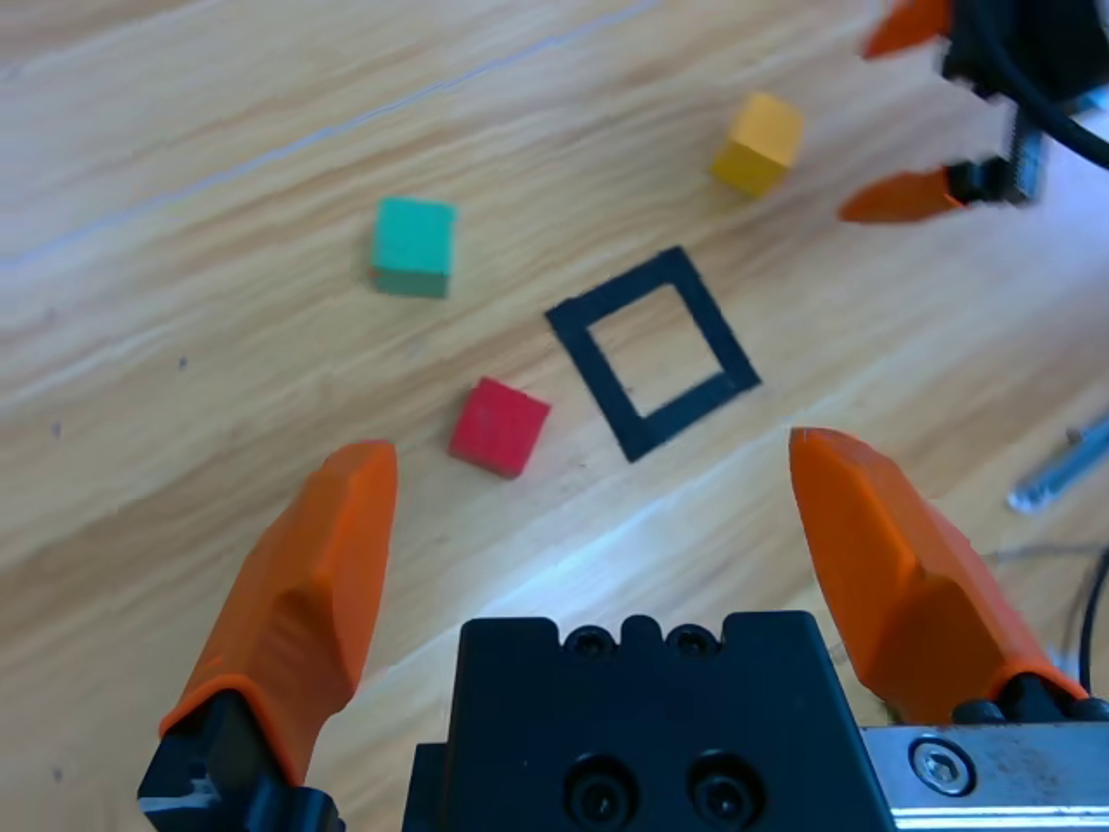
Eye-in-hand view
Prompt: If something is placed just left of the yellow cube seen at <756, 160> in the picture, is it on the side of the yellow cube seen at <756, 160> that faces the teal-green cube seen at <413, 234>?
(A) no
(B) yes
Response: B

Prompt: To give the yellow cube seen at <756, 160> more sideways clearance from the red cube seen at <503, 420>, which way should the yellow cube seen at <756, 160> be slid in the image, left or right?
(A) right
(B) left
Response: A

